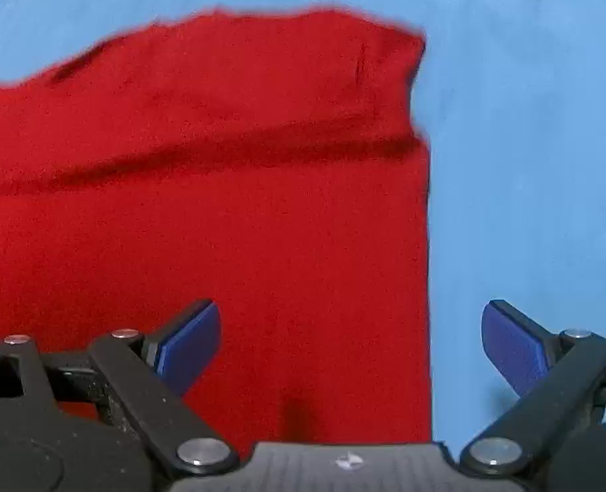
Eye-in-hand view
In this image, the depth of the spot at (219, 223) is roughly 29.3 centimetres.
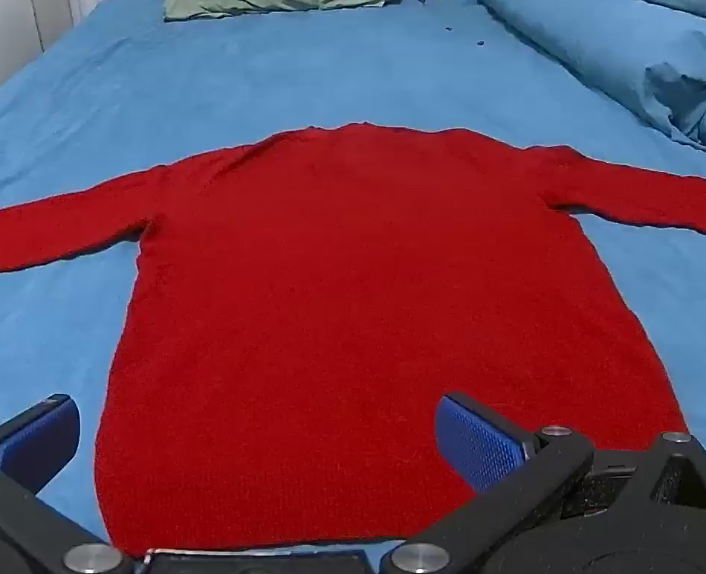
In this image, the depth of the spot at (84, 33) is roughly 121.0 centimetres.
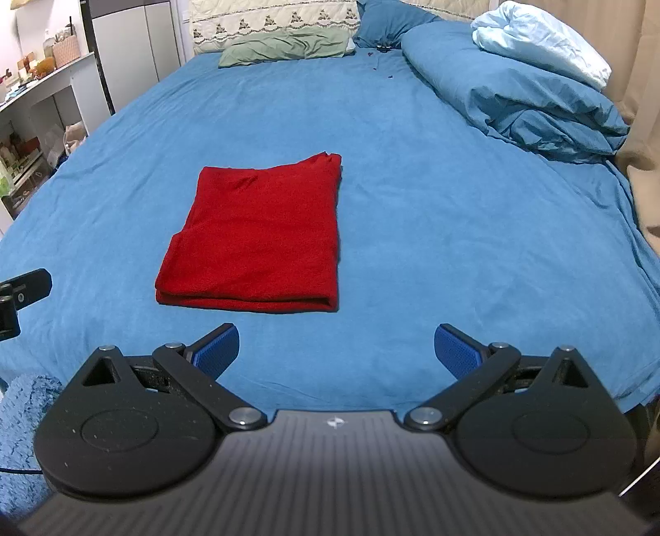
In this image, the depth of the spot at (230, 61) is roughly 116.3 centimetres.
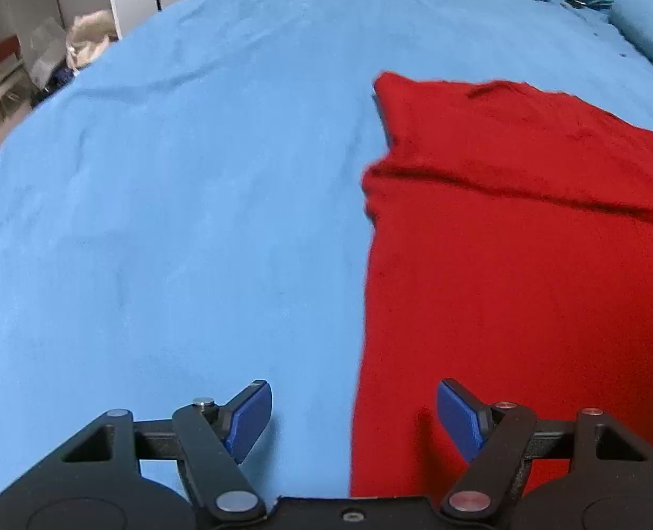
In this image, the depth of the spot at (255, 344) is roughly 20.7 centimetres.
